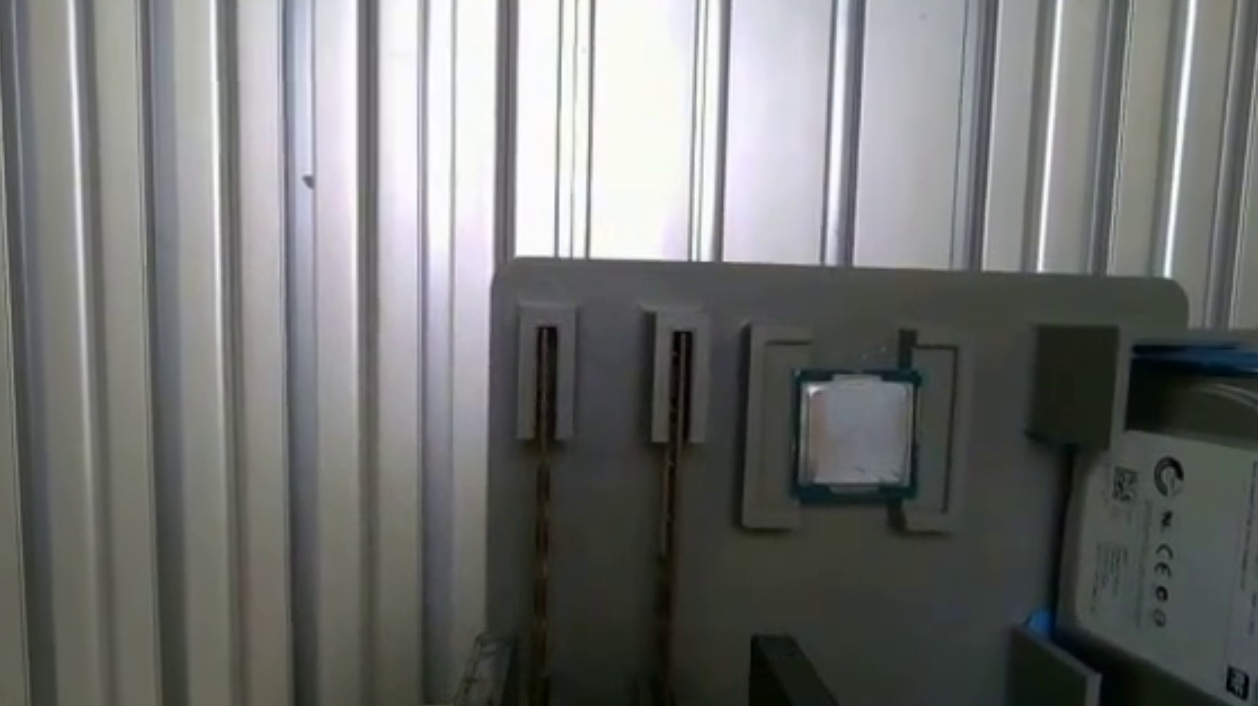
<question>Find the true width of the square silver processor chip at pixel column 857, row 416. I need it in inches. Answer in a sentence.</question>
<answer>The real-world width of the square silver processor chip at pixel column 857, row 416 is close to 1.3 in.</answer>
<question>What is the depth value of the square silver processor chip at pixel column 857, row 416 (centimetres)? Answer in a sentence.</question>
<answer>The distance from the camera to the square silver processor chip at pixel column 857, row 416 is 24.8 cm.</answer>
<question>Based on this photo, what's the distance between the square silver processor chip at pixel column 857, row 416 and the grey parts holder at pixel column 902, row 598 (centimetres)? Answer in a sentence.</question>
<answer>Going straight from the square silver processor chip at pixel column 857, row 416 to the grey parts holder at pixel column 902, row 598 covers 6.1 cm.</answer>
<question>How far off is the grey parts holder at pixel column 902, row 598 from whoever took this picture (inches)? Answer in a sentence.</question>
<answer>The grey parts holder at pixel column 902, row 598 has a depth from the camera of 10.5 in.</answer>
